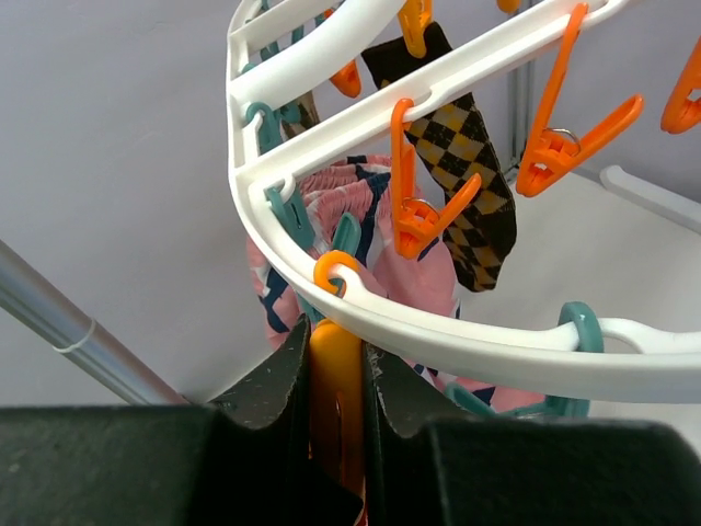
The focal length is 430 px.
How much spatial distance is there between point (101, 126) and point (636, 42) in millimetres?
636

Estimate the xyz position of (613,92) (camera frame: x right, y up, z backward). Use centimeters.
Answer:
(37.5, 24.7, -60.3)

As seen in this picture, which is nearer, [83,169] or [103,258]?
[83,169]

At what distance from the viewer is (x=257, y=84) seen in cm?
19.3

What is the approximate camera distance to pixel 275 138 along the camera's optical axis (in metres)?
0.182

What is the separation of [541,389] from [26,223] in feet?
1.576

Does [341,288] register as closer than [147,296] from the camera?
Yes

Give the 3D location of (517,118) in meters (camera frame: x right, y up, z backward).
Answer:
(0.297, 0.262, -0.757)

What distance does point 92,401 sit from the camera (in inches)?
21.91

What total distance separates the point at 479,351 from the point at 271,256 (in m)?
0.063

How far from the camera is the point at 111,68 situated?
38.7cm

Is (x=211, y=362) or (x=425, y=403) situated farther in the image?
(x=211, y=362)

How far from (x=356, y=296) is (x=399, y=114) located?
0.067 m

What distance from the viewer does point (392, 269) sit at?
12.39 inches

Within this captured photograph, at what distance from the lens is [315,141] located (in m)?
0.151

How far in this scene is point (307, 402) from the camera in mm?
79

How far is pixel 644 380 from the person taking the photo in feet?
0.280
